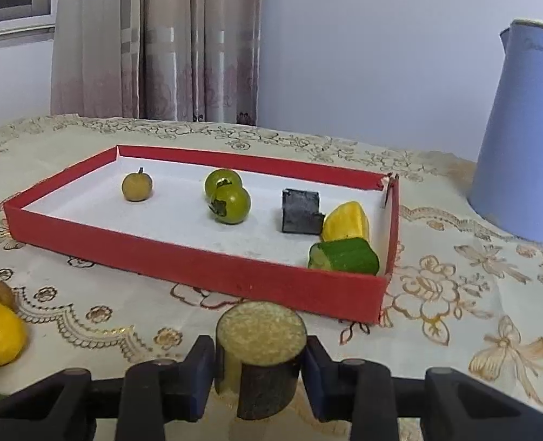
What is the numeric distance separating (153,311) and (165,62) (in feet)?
2.93

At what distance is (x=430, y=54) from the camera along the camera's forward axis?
3.294 feet

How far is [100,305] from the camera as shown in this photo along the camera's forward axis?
0.802 ft

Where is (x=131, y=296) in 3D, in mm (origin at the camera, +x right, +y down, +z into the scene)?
(-94, 50, 255)

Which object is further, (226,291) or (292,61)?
(292,61)

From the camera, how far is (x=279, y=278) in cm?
23.8

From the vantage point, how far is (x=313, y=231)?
0.33m

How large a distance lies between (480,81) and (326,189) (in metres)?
0.82

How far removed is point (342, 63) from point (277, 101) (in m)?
0.29

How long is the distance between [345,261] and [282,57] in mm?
1204

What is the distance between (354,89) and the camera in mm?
1190

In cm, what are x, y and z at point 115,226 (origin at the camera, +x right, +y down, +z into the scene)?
(-13.8, 0.4, 33.9)

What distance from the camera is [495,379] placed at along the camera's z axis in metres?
0.20

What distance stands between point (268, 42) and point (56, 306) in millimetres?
1282

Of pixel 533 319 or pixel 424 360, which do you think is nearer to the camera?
pixel 424 360

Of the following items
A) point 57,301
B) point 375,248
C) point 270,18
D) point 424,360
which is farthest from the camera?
point 270,18

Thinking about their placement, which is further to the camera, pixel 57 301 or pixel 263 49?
pixel 263 49

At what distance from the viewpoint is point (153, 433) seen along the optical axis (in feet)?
0.20

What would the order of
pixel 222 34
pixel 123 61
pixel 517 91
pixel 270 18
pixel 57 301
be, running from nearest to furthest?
1. pixel 57 301
2. pixel 517 91
3. pixel 123 61
4. pixel 222 34
5. pixel 270 18

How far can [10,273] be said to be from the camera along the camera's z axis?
10.56 inches

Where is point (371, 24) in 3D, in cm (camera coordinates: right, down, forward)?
(30.0, -58.9, 107.8)

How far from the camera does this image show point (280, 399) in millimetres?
126

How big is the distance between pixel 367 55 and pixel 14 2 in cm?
104.8
